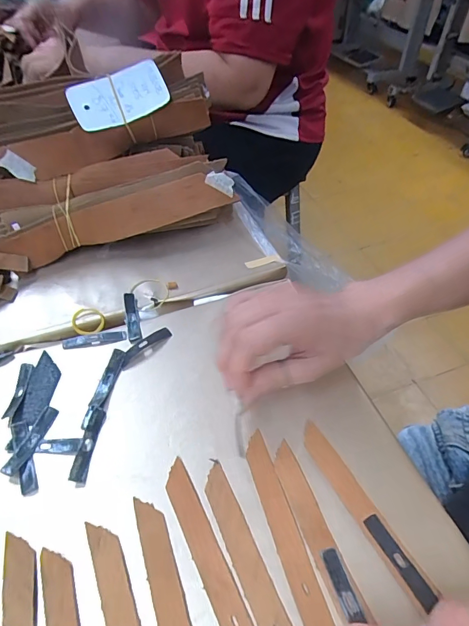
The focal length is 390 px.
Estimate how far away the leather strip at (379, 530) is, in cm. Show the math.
Opposite edges: (305, 430), (432, 608)
Real size ≈ 14.1 cm
Size in the image = √((432 − 305)² + (608 − 430)²) = 219 px
Distance = focal length × real size / size in the image = 390 × 14.1 / 219 = 25.1 cm
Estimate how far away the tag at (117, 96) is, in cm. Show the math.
Opposite edges: (72, 114), (165, 82)
Real size ≈ 10.8 cm
Size in the image = √((165 − 72)² + (114 − 82)²) = 98 px
Distance = focal length × real size / size in the image = 390 × 10.8 / 98 = 43.0 cm
